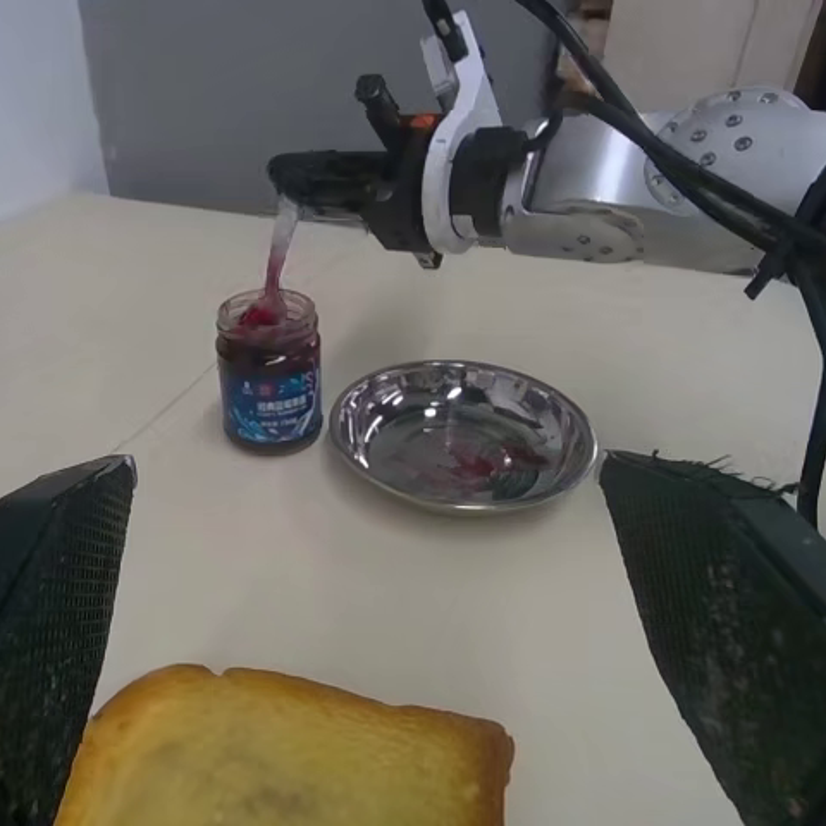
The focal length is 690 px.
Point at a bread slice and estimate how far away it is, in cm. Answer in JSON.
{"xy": [193, 747], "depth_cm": 21.5}
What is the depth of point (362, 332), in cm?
50.6
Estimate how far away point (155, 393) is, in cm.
44.4
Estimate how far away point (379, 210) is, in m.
0.333
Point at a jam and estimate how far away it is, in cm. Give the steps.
Position in the image: (269, 362)
Opposite edges: (221, 374), (319, 370)
Apparent size = sqrt((319 - 221)^2 + (374 - 370)^2) = 98 px
Real size ≈ 5.2 cm
Distance from the camera = focal length * real size / apparent size = 690 * 5.2 / 98 = 36.6 cm
